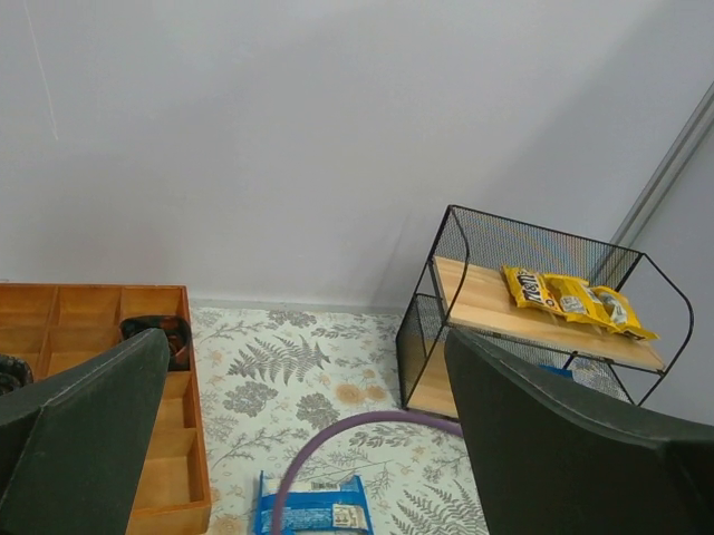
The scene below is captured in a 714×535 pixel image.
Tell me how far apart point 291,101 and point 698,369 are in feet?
2.514

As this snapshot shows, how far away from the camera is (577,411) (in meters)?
0.084

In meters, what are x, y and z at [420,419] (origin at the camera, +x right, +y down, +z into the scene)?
(0.084, 0.206, 0.655)

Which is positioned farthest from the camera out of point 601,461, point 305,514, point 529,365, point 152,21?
point 152,21

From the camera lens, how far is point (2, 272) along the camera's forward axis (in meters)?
0.640

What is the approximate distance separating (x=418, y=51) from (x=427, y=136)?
12.1cm

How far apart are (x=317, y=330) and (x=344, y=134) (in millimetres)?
304

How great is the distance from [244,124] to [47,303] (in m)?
0.364

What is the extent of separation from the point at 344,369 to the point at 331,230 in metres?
0.218

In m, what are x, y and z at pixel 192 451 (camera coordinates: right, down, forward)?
(-0.178, 0.199, 0.499)

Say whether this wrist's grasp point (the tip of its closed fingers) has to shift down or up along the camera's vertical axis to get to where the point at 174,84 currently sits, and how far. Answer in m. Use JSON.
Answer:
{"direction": "up", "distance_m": 0.247}

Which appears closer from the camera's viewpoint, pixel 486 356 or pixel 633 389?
pixel 486 356

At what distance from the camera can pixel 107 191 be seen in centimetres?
62.1

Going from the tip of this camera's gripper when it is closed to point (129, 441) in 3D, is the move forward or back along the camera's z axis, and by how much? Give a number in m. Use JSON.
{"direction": "back", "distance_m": 0.038}

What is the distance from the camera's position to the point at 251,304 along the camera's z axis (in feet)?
2.534

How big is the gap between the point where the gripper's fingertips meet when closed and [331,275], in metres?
0.664

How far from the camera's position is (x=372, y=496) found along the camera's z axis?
1.785 ft

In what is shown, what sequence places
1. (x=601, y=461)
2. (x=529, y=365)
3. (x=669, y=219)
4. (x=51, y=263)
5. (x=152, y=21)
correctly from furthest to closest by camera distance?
(x=669, y=219)
(x=51, y=263)
(x=152, y=21)
(x=529, y=365)
(x=601, y=461)

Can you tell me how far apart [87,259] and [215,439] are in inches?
13.18

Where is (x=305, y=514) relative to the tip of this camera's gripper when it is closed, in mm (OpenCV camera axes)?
(-38, 232, 333)

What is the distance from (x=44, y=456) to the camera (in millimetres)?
73

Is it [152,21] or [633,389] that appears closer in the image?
[152,21]

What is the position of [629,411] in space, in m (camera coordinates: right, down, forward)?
(0.046, 0.024, 0.084)

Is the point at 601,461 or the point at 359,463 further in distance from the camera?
the point at 359,463

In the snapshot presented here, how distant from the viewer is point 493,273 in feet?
2.360

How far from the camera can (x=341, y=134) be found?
0.676 metres

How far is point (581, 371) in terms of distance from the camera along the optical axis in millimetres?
874
